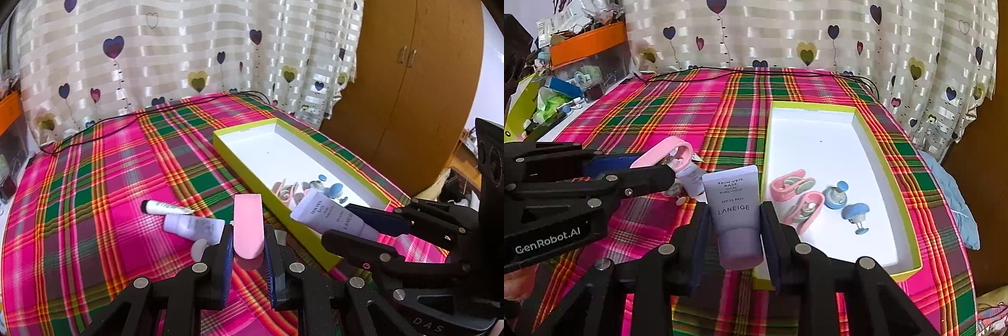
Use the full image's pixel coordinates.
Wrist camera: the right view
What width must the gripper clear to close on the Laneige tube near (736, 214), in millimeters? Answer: roughly 26 millimeters
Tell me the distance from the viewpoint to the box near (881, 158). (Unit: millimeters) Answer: roughly 226 millimeters
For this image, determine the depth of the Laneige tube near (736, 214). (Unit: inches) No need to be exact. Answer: roughly 5 inches
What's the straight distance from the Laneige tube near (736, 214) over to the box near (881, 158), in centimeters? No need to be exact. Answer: roughly 22 centimeters
